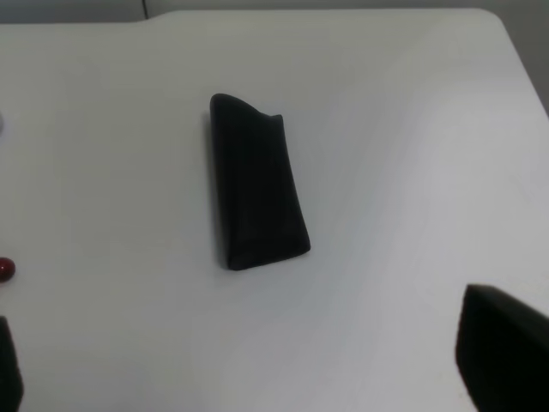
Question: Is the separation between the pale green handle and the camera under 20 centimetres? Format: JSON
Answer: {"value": null}

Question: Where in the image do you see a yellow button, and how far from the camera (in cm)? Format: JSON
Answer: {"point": null, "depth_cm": null}

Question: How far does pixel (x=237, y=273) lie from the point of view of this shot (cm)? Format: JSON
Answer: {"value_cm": 39.8}

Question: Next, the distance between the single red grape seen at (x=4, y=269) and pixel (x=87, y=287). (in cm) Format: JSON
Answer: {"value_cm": 5.9}

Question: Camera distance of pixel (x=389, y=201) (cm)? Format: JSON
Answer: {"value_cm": 44.1}

